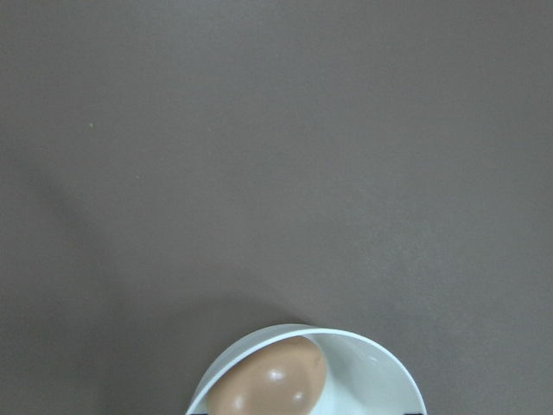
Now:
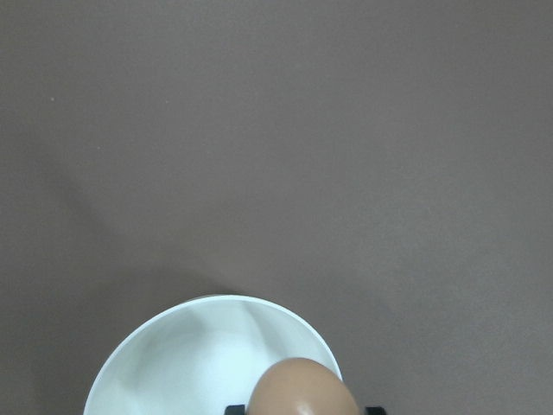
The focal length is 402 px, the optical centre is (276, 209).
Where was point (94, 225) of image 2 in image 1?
[130, 258]
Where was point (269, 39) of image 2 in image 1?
[314, 66]
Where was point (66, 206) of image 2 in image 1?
[100, 238]
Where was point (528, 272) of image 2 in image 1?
out of view
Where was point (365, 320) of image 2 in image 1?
[405, 357]
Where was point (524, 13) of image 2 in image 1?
out of view
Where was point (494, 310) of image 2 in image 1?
[531, 345]
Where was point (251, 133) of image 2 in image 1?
[294, 162]
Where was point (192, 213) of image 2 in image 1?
[232, 245]
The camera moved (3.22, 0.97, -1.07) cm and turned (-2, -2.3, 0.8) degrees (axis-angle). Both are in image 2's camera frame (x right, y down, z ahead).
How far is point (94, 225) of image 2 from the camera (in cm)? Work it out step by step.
In image 1: (130, 258)
Lens distortion: small
Without the rotation = (130, 258) rotated by (2, 2.3, -0.8) degrees = (149, 245)
Disparity in x = 149 - 94 = 55 px
Pixels from centre = 149 - 276 = -127 px
Depth = (focal length * move right - pixels from centre * move ahead) / disparity = (402 * 3.22 - (-127) * (-1.07)) / 55 = (1294.44 - 135.89) / 55 = 1158.55 / 55 = 21.1 cm
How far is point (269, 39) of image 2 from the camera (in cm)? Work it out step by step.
In image 1: (314, 66)
Lens distortion: small
Without the rotation = (314, 66) rotated by (2, 2.3, -0.8) degrees = (329, 49)
Disparity in x = 329 - 269 = 60 px
Pixels from centre = 329 - 276 = 53 px
Depth = (focal length * move right - pixels from centre * move ahead) / disparity = (402 * 3.22 - 53 * (-1.07)) / 60 = (1294.44 - (-56.71)) / 60 = 1351.15 / 60 = 22.5 cm
